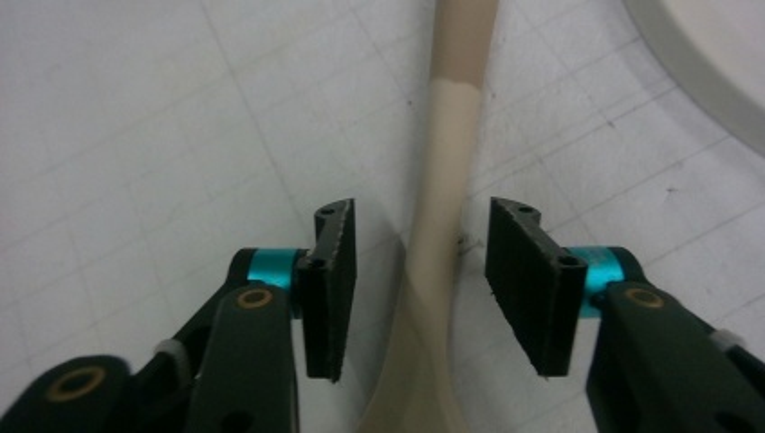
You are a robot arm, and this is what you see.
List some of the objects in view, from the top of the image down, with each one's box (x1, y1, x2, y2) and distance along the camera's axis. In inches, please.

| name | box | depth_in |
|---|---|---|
| wooden spatula | [359, 0, 498, 433] | 4.0 |
| white plate | [624, 0, 765, 155] | 4.2 |

